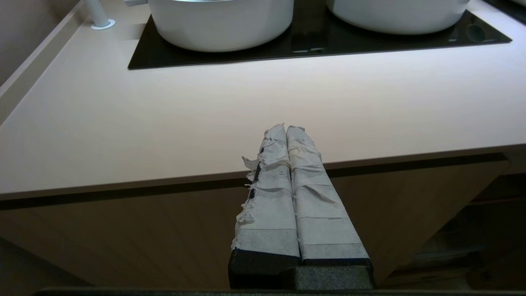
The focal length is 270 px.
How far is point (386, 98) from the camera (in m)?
0.451
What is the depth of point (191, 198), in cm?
38.5
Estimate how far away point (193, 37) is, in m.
0.526
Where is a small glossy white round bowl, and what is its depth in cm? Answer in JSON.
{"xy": [391, 17], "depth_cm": 55.8}
